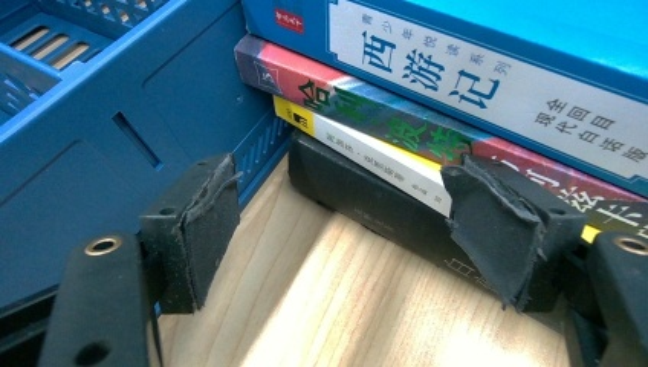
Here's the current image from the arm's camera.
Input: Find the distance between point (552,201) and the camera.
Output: 7.2 cm
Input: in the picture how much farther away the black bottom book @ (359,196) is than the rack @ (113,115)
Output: 4.4 cm
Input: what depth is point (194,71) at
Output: 10.6 cm
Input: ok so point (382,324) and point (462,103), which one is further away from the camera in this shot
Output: point (382,324)
